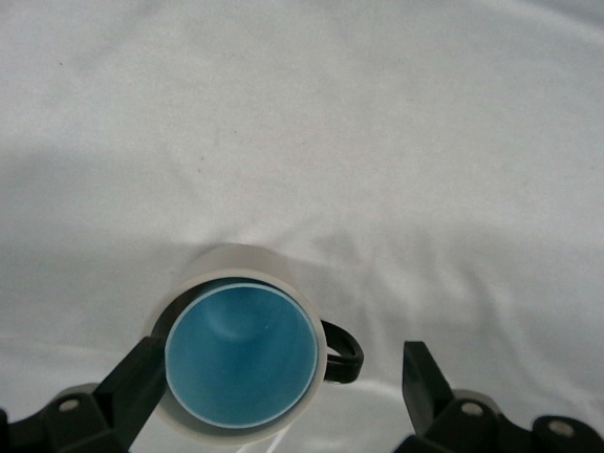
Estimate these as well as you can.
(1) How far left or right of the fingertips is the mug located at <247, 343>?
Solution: left: 2.9 cm
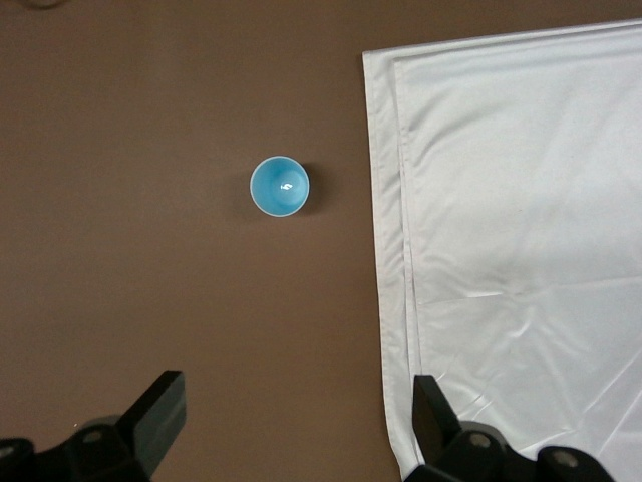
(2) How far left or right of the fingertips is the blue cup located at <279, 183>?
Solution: left: 5.7 cm
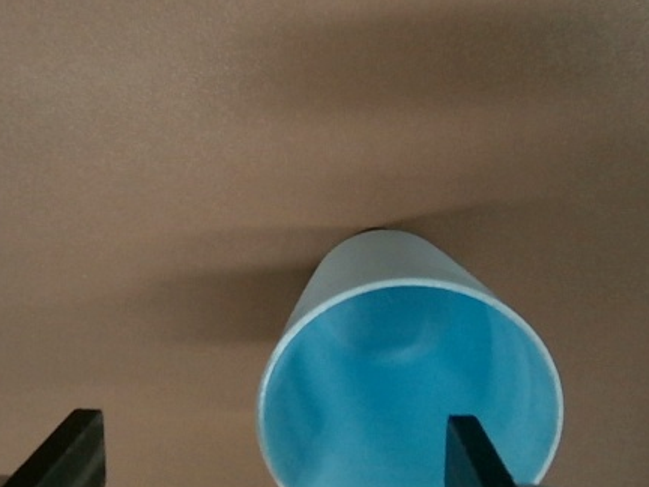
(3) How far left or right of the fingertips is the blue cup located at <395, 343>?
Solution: right: 4.3 cm
